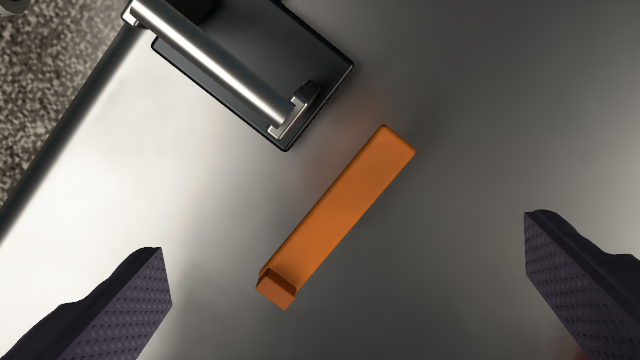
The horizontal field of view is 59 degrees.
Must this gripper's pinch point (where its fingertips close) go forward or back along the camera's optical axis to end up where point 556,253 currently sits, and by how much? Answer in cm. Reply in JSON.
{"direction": "back", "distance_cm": 3.9}

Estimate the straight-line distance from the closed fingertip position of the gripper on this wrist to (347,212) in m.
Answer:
0.036

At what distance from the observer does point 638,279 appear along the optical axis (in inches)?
5.38

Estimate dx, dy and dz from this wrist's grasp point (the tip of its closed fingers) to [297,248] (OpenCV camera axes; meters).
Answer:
(-0.017, 0.000, 0.037)

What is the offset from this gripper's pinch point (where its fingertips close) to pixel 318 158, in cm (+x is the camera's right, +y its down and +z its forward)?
(-0.9, -4.1, 10.5)

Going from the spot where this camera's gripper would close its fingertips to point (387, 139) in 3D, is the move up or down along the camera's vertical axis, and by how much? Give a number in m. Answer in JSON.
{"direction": "up", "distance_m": 0.045}

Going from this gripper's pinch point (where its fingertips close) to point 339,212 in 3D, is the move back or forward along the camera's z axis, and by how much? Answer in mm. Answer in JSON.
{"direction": "forward", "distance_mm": 32}

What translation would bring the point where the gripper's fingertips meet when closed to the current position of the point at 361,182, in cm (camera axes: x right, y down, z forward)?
(0.9, -2.8, 2.9)

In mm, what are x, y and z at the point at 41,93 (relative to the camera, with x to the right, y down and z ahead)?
(-575, -179, 1179)

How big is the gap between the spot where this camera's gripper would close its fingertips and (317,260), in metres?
0.039

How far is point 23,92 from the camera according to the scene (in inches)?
46.47

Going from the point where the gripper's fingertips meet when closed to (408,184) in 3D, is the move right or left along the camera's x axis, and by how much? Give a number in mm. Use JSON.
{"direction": "right", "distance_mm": 41}

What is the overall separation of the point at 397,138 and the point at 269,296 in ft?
0.276

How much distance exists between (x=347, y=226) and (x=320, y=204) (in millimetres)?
15

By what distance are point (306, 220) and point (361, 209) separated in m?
0.024

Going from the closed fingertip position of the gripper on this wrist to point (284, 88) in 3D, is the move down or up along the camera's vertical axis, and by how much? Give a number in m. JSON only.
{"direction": "up", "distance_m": 0.076}

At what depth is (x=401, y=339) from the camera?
33.4cm

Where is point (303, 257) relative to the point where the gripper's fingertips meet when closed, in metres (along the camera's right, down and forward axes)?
(-0.015, 0.004, 0.038)

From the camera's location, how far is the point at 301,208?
0.318 m

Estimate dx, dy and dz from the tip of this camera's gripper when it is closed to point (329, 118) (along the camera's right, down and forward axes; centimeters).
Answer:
(-0.3, -6.2, 10.0)
